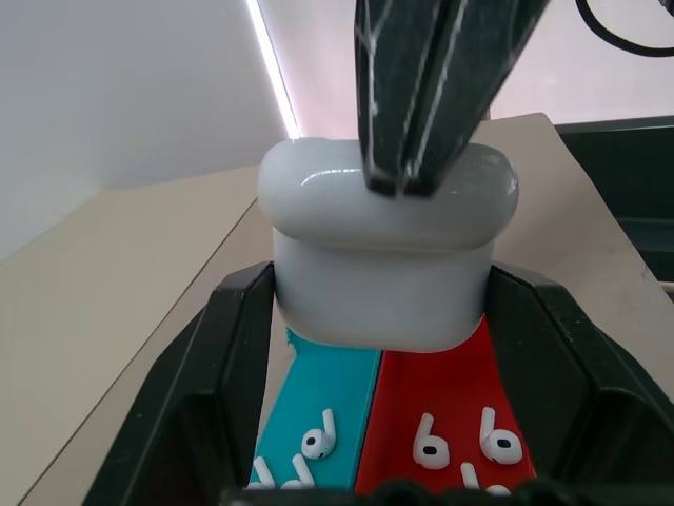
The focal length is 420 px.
How far away does point <482, 160> sit from the point where this was shot? I need it in inches. Roughly is fine. -> 3
Which has more distance from the camera: point <608, 247> or point <177, 343>? -> point <608, 247>
Not the pixel distance, the real one: how far is point <177, 343> from point <608, 247>? I need it in inches. Roughly is fine. -> 13
